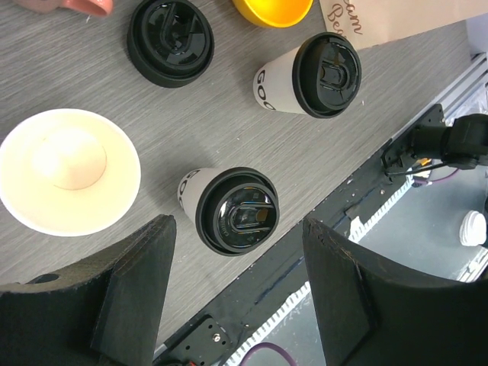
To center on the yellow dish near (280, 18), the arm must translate right.
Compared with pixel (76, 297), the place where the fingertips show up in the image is higher.
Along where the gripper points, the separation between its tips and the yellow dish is 303 mm.
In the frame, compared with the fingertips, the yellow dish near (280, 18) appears higher.
